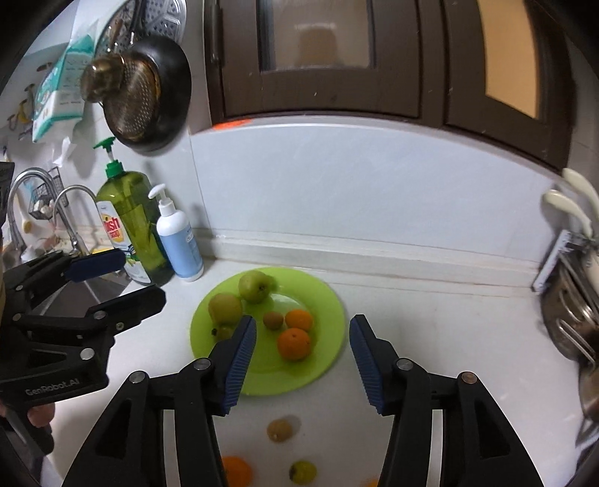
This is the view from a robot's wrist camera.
The real-world distance between the spot at <343, 444> and the spot at <436, 214> is approximately 35 centimetres.
How much farther the spot at <436, 214> is than the spot at <343, 444> from the camera: 13 centimetres.
In this image, the depth of the spot at <301, 395> is roughly 24 centimetres.
